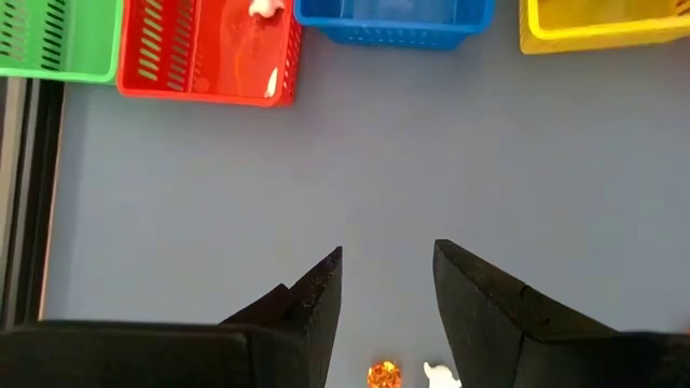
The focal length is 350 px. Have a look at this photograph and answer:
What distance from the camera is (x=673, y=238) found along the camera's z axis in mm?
224

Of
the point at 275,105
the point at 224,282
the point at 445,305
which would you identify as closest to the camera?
the point at 445,305

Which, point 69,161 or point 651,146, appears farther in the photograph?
point 69,161

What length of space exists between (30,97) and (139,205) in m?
0.128

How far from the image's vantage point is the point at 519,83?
0.239 metres

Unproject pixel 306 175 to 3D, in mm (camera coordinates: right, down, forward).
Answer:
(-31, -17, 262)

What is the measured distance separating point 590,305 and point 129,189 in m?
0.354

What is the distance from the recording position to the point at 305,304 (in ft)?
0.216

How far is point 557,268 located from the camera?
235mm

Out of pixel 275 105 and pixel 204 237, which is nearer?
pixel 275 105

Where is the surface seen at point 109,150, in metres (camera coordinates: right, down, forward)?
(-0.198, -0.039, 0.287)

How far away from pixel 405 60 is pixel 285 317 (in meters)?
0.231

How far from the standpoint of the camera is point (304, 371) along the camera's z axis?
0.061 metres

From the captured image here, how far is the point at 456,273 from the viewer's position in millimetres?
85

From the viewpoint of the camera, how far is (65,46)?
28.7 centimetres

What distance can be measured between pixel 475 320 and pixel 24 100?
0.373m

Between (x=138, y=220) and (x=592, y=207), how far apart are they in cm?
33.9

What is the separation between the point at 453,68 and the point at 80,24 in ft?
1.001

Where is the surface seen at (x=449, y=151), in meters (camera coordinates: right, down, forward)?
(0.071, -0.033, 0.246)

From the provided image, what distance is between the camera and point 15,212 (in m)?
0.284

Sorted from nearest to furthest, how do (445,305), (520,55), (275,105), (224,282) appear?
(445,305), (275,105), (520,55), (224,282)

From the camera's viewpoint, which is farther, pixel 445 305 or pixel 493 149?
pixel 493 149

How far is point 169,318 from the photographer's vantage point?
0.911 ft
